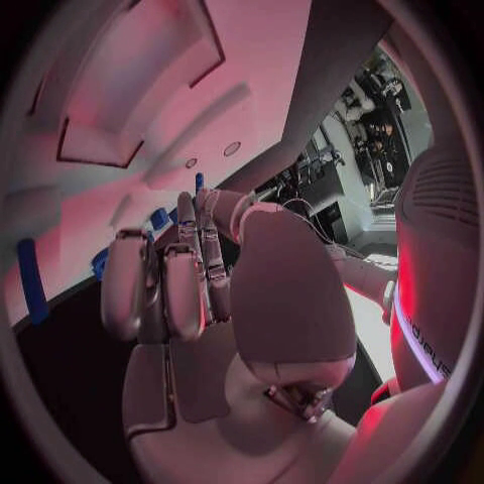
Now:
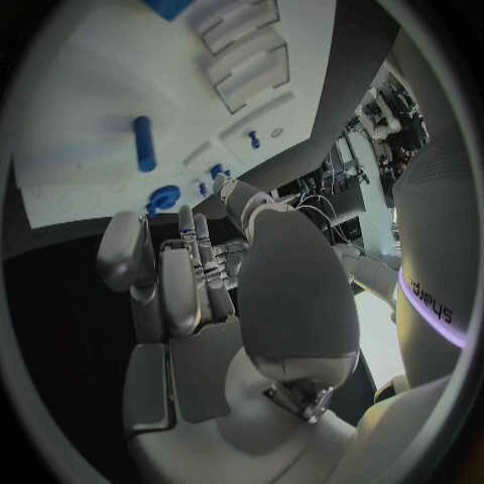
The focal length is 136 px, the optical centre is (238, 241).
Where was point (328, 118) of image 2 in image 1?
[305, 114]
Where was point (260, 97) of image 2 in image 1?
[185, 109]
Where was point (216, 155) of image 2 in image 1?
[152, 202]
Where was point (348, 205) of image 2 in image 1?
[326, 192]
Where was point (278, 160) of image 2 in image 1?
[245, 172]
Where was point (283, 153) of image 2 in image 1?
[250, 164]
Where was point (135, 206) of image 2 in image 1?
[82, 274]
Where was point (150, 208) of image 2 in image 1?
[99, 271]
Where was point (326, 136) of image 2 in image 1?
[302, 134]
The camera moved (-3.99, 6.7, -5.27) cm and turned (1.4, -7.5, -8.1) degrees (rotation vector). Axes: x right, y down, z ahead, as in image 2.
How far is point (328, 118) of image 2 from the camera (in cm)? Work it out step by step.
Same point in image 1: (305, 114)
Lens distortion: too large to triangulate
Depth ≈ 19.8 cm
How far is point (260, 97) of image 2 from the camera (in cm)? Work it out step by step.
Same point in image 1: (185, 109)
Lens distortion: too large to triangulate
Depth ≈ 12.2 cm
